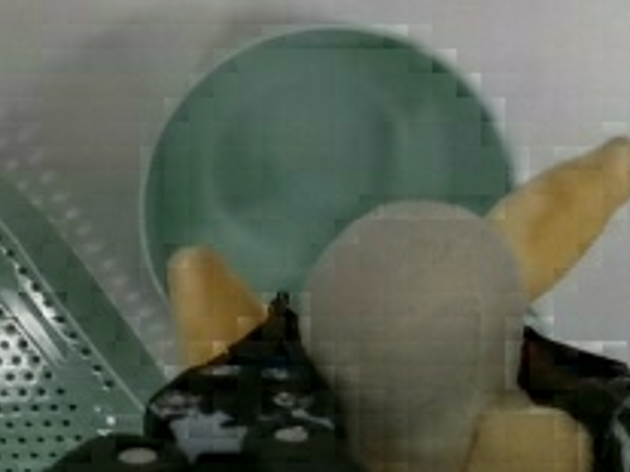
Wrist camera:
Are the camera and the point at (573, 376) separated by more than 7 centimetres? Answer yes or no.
Yes.
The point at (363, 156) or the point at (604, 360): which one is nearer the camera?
The point at (604, 360).
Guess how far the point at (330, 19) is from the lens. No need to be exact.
38 centimetres.
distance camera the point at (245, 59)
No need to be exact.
37 centimetres.
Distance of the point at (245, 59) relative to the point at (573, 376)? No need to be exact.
25 centimetres.
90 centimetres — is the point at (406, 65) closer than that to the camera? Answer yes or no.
Yes.
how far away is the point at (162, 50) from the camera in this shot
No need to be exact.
37 centimetres.
